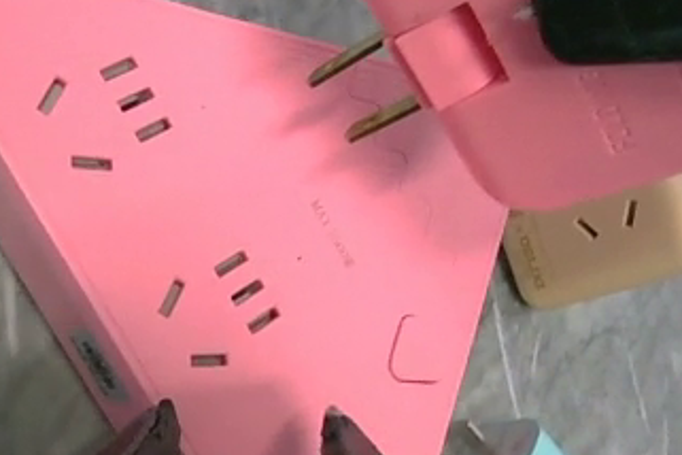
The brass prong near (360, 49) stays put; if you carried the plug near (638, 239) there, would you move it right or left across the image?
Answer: Left.
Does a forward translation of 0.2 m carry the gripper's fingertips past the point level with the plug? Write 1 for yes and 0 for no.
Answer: 1
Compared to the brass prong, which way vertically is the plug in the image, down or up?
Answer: Down.
